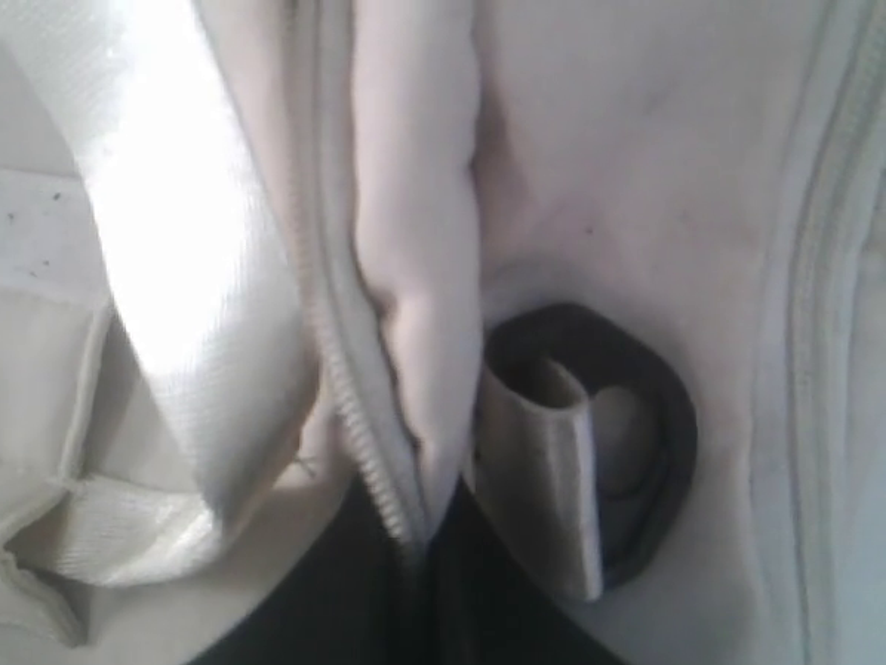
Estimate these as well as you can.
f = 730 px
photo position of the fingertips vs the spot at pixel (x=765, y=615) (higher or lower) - Higher.
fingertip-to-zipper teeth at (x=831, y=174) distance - 9.5 cm.
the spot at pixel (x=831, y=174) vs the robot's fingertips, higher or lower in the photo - Higher.
